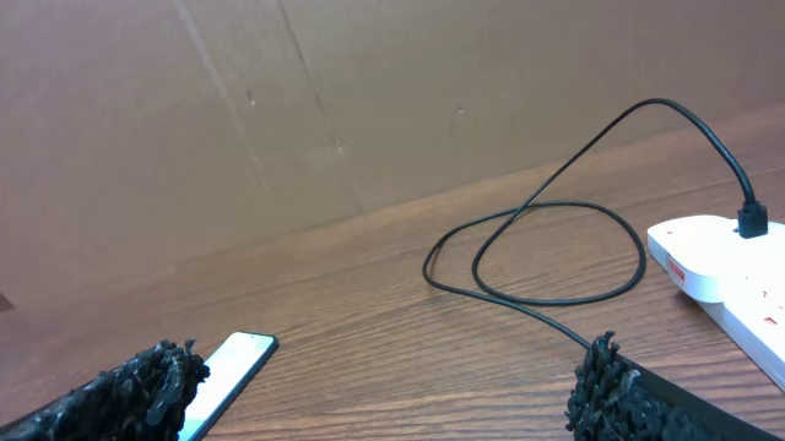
To reach the white adapter seen at (724, 267), does the phone seen at (236, 361) need to go left or right, judging by the image?
Answer: right
With the white adapter seen at (724, 267) as the destination, does the phone seen at (236, 361) travel closer to the camera or farther from the camera?
Answer: closer
Up or down in the image: which way must the phone seen at (236, 361) move to reach the white adapter seen at (724, 267)?
Answer: up
